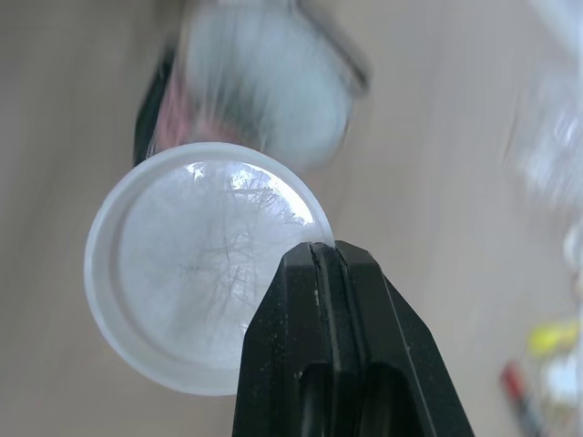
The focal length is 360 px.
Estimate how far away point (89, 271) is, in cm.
9.9
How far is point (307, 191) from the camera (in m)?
0.110
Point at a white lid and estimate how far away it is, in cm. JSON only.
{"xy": [191, 236], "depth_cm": 10.9}
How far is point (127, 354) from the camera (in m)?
0.100
